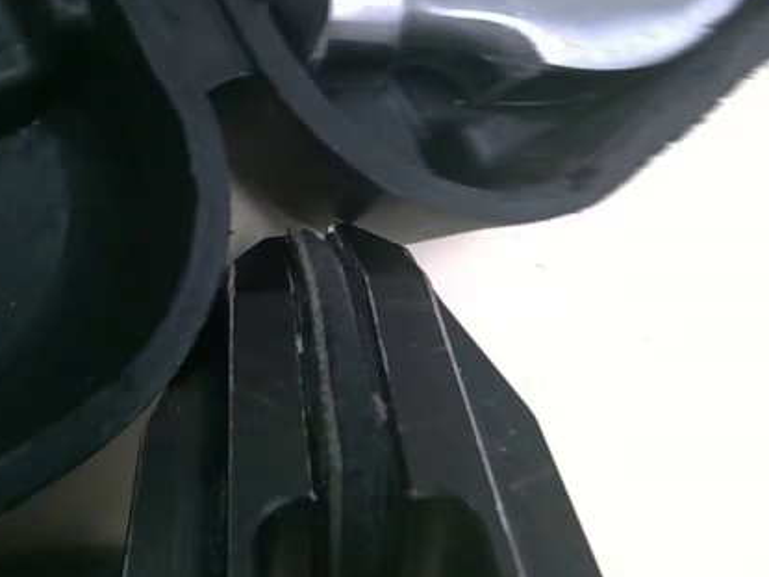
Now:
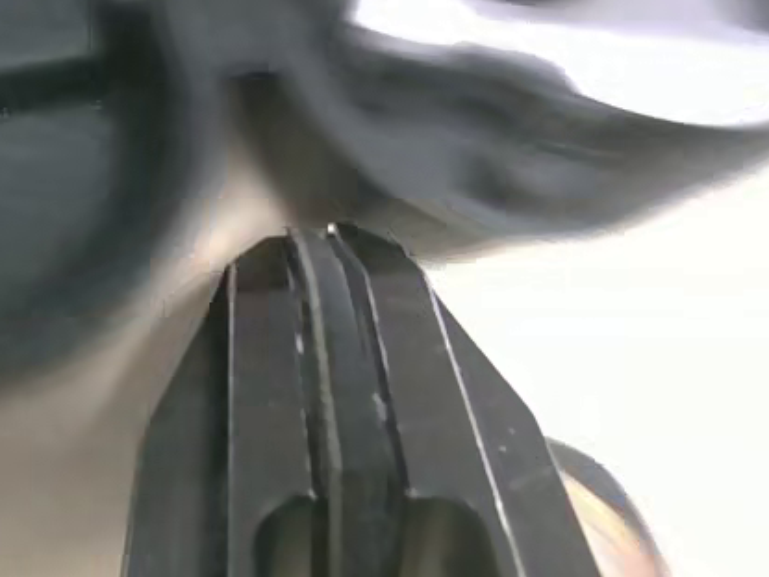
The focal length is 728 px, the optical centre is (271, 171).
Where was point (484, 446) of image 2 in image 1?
on the gripper
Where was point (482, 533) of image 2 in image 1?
on the gripper
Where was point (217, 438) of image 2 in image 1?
on the gripper
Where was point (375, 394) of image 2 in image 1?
on the gripper
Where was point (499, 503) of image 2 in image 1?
on the gripper
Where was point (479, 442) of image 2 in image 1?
on the gripper
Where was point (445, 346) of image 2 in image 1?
on the gripper
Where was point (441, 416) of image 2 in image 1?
on the gripper
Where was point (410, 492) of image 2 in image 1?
on the gripper
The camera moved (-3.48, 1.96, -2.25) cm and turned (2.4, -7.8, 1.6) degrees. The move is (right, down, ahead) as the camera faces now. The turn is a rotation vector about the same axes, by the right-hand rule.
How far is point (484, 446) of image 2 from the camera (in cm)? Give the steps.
Match in image 1: it moves with the camera, so can't triangulate
Depth by eye ≈ 6.0 cm
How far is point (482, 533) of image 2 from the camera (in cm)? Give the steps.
Match in image 1: it moves with the camera, so can't triangulate
Depth by eye ≈ 5.4 cm
